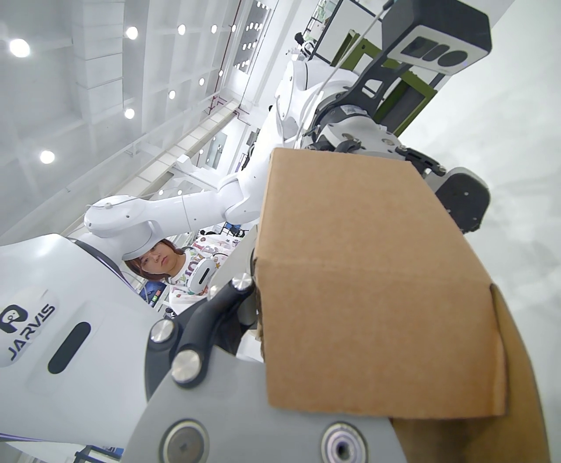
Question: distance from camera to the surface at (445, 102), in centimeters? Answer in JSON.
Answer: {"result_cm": 35.1}

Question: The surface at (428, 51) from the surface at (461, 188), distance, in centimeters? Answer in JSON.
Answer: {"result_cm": 9.8}

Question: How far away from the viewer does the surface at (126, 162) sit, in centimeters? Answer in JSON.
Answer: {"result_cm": 488.9}

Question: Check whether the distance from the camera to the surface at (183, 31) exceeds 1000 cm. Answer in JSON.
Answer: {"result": false}

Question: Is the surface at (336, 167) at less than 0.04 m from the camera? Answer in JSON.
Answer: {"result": false}

